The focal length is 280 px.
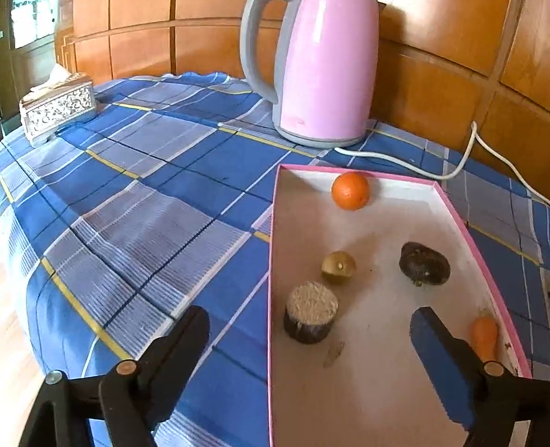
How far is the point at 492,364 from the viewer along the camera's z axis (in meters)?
0.060

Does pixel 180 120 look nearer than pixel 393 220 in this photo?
No

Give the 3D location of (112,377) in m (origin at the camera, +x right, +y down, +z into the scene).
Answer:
(-0.049, 0.044, 0.064)

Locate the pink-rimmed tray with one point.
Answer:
(272, 277)

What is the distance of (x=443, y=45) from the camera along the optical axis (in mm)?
354

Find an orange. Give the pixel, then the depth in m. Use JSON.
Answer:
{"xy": [349, 192], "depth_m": 0.267}

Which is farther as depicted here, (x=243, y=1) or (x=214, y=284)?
(x=243, y=1)

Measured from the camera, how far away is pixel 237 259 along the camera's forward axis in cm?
23.8

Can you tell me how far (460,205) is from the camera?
1.043 ft

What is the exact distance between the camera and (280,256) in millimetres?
237

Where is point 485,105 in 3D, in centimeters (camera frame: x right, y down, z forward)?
(36.8, -21.7, 37.2)

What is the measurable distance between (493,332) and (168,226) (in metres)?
0.304

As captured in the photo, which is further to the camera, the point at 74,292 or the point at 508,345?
the point at 74,292

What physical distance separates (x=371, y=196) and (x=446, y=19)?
363mm

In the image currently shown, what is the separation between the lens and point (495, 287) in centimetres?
18.4

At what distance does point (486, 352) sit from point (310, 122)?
0.335 metres

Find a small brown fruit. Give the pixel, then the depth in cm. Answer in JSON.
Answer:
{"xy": [338, 267], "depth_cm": 20.6}

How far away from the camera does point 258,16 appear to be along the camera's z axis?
28.4 centimetres

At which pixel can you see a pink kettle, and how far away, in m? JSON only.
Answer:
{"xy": [325, 60], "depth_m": 0.308}

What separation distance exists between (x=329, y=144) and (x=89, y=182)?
33.4 cm

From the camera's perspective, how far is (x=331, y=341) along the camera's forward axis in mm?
184

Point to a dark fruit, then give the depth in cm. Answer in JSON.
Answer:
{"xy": [425, 263], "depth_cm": 20.1}
